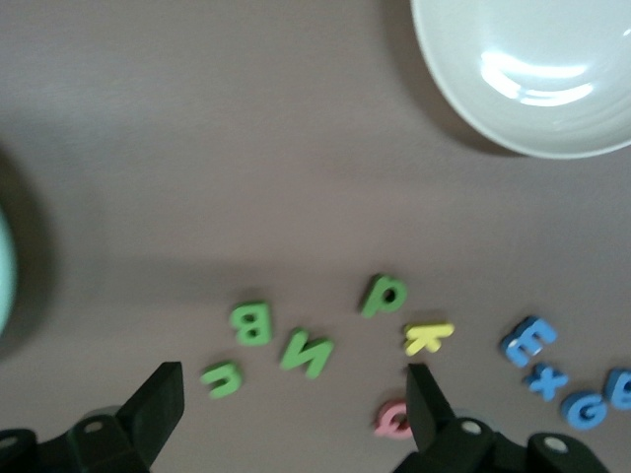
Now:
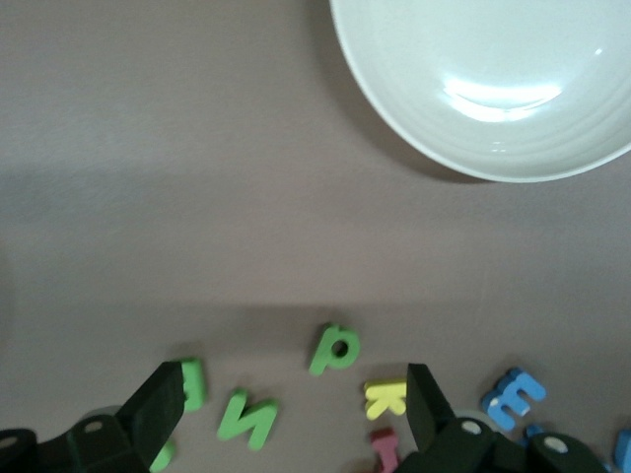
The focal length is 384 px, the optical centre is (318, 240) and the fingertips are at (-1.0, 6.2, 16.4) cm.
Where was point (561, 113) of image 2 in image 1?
[595, 97]
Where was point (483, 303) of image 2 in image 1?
[511, 260]
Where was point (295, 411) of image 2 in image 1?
[347, 347]
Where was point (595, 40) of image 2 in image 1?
out of view
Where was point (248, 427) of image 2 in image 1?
[307, 359]
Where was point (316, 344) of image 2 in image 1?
[368, 292]
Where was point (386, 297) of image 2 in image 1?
[430, 252]
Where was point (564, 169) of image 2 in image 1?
[595, 148]
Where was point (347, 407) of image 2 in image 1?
[391, 344]
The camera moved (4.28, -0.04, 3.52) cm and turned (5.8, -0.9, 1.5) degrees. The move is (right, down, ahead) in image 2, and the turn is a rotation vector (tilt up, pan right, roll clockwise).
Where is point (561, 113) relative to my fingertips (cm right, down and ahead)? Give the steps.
Match in image 1: (595, 97)
Lens distortion: small
Corrected for the turn = (595, 97) rotated by (-5.8, 0.9, -1.5) degrees = (592, 131)
Parallax in x = 592 − 561 = 31 px
Pixels from centre = 592 − 318 = 274 px
Depth = (focal length × move right − pixels from centre × move ahead) ÷ parallax = (384 × 4.28 − 274 × 3.52) ÷ 31 = (1643.52 − 964.48) ÷ 31 = 679.04 ÷ 31 = 21.9 cm
Right of the camera ≈ 14.1 cm
Down from the camera ≈ -7.3 cm
From the fingertips = (right, down, depth) − fingertips = (14.1, -7.3, 21.9) − (-1.0, 6.2, 16.4) = (15.1, -13.5, 5.5) cm
Between the fingers? no
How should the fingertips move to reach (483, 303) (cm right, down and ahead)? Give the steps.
Match in image 1: (511, 260)
Lens distortion: small
Corrected for the turn = (511, 260) rotated by (-5.8, 0.9, -1.5) degrees = (522, 294)
Parallax in x = 522 − 483 = 39 px
Pixels from centre = 522 − 318 = 204 px
Depth = (focal length × move right − pixels from centre × move ahead) ÷ parallax = (384 × 4.28 − 204 × 3.52) ÷ 39 = (1643.52 − 718.08) ÷ 39 = 925.44 ÷ 39 = 23.7 cm
Right of the camera = (x − centre x) × depth ÷ focal length = (483 − 318) × 23.7 ÷ 384 = 10.2 cm
Down from the camera = (y − centre y) × depth ÷ focal length = (303 − 240) × 23.7 ÷ 384 = 3.9 cm
From the fingertips = (right, down, depth) − fingertips = (10.2, 3.9, 23.7) − (-1.0, 6.2, 16.4) = (11.2, -2.3, 7.3) cm
Between the fingers? no
